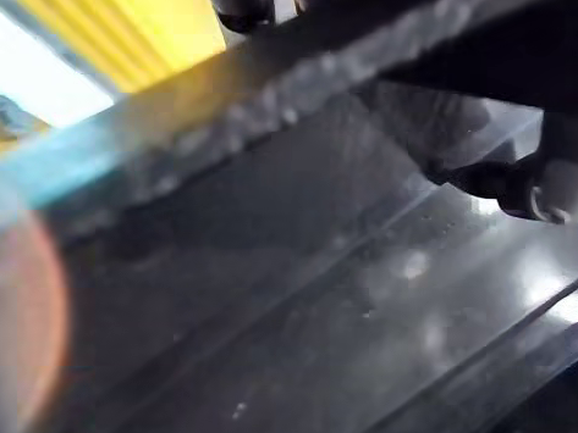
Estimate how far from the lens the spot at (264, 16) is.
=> 10.4 centimetres.
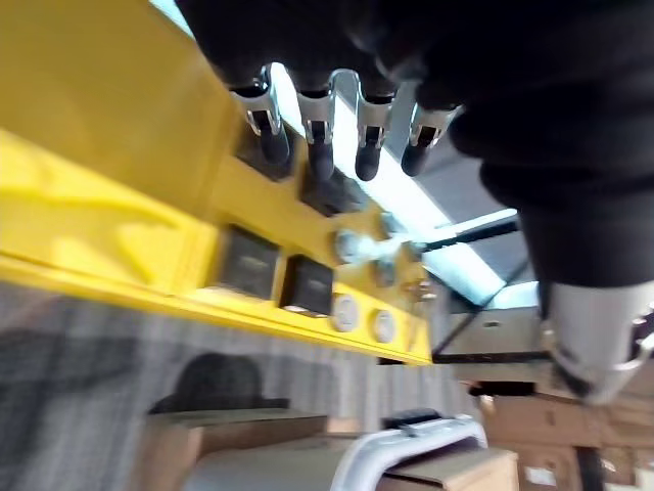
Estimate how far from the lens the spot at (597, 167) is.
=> 8.4 centimetres.
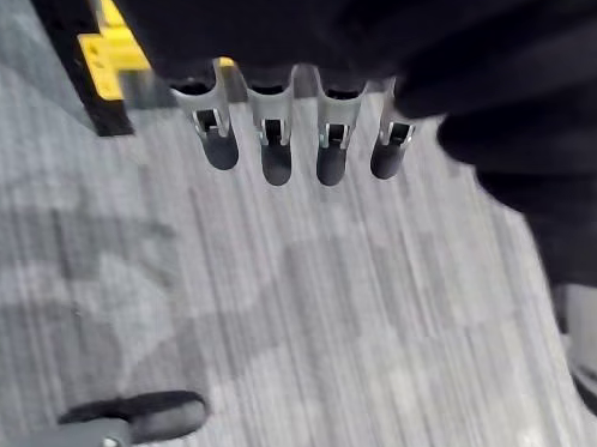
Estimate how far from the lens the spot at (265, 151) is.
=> 17.4 centimetres.
